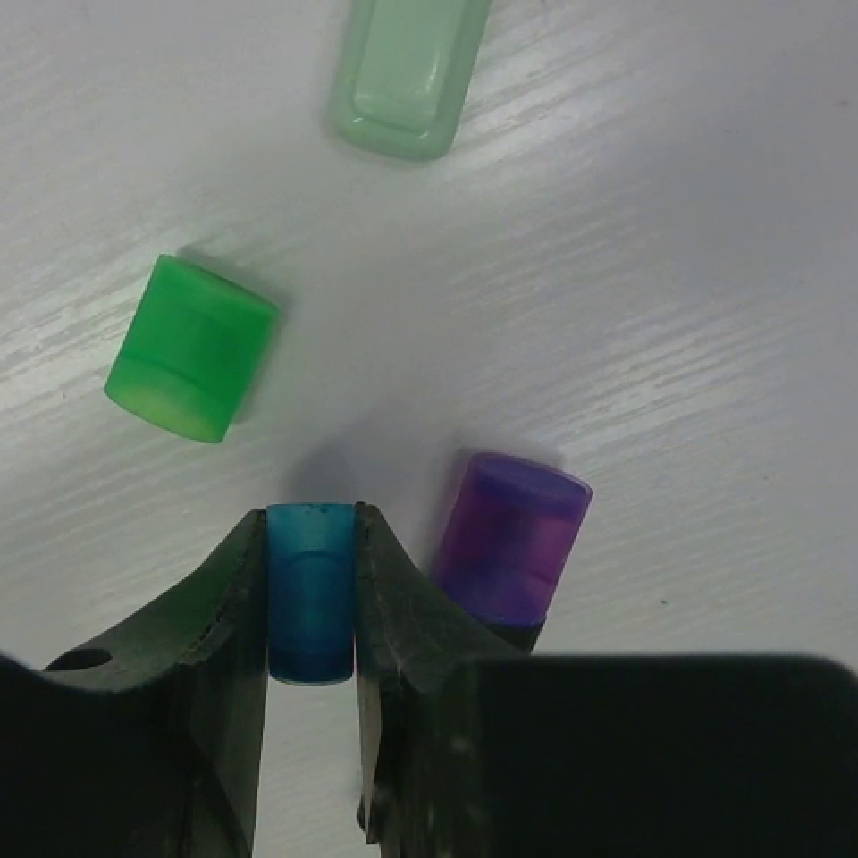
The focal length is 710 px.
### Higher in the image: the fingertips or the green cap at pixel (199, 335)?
the green cap at pixel (199, 335)

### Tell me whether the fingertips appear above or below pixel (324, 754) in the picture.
above

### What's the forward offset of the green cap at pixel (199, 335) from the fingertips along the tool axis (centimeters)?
approximately 2.1 centimeters

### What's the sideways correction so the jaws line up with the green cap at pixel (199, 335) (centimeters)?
2.2 centimeters left

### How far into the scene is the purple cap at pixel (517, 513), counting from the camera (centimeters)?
approximately 14.3 centimeters

